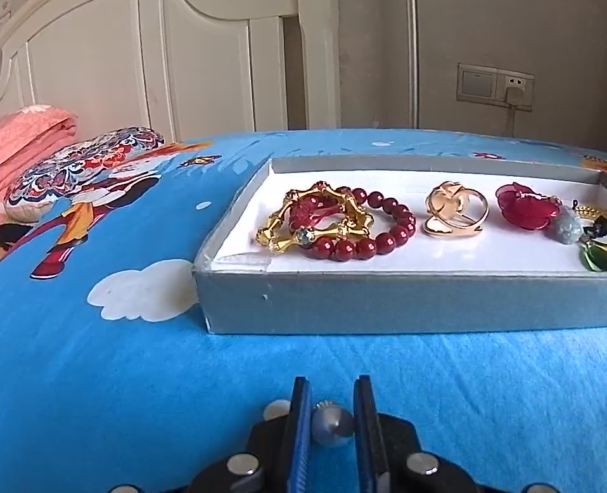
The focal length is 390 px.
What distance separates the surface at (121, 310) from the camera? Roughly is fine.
It's 19 centimeters away.

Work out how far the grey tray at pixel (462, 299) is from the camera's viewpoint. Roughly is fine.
About 14 centimeters from the camera.

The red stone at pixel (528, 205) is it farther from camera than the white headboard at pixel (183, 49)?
no

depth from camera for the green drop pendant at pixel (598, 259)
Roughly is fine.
That's 19 centimeters.

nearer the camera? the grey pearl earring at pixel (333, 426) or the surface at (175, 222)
The grey pearl earring at pixel (333, 426), it seems.

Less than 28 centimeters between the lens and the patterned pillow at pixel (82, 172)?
no

